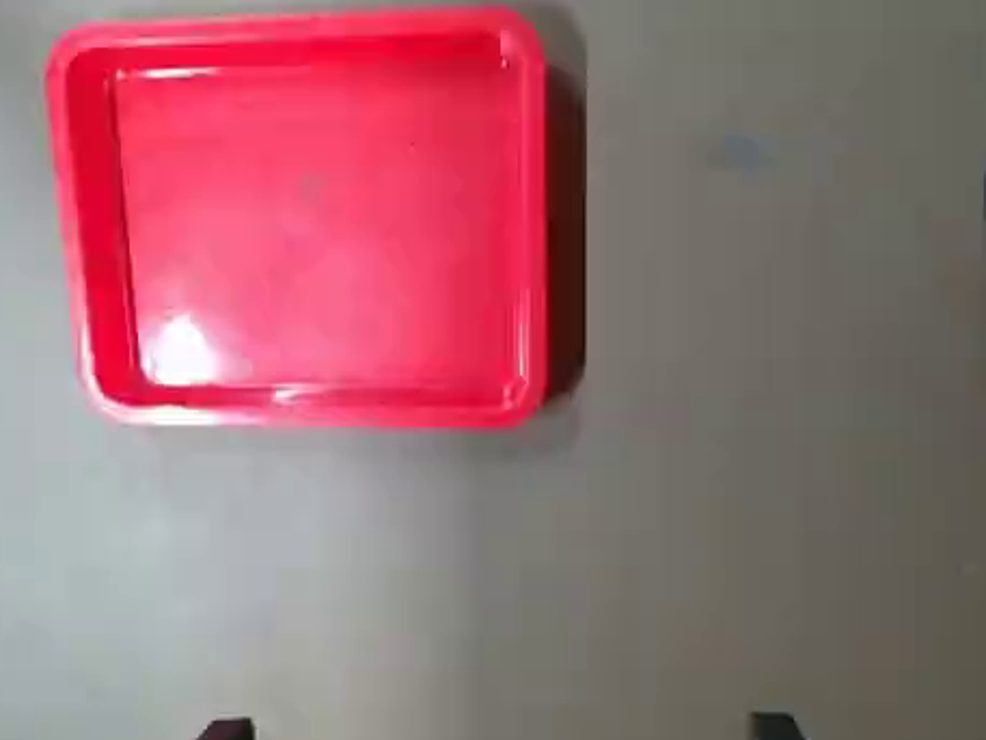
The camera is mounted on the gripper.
<question>From this photo, how wide is the tray? In mm, please. Roughly is fine. Answer in JSON.</question>
<answer>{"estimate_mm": 354}</answer>
<question>Along the viewing direction, how far away is the tray? In mm, please. Roughly is fine. Answer in JSON.</question>
<answer>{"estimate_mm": 572}</answer>
